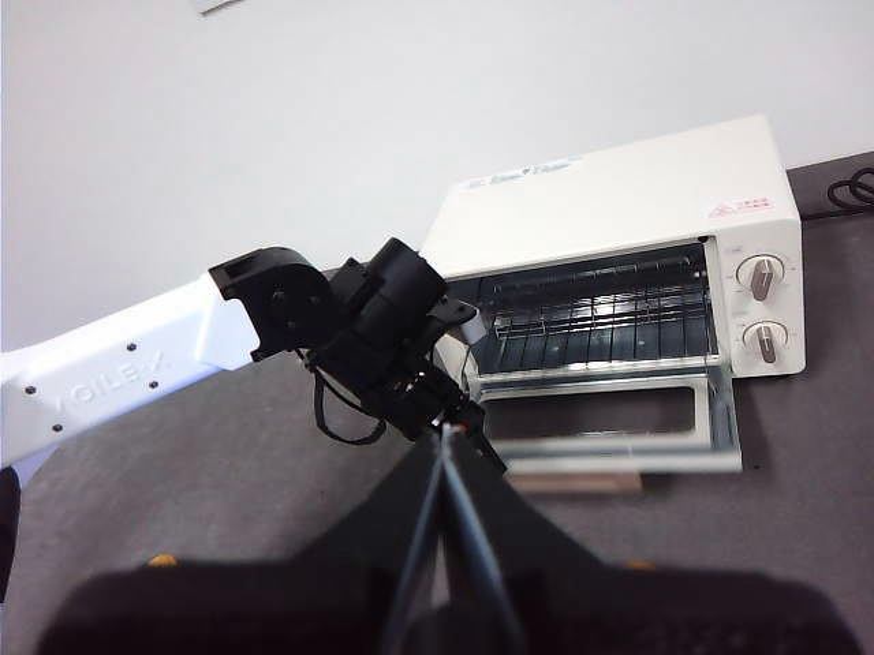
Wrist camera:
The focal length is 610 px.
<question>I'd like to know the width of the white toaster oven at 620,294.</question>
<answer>35.1 cm</answer>
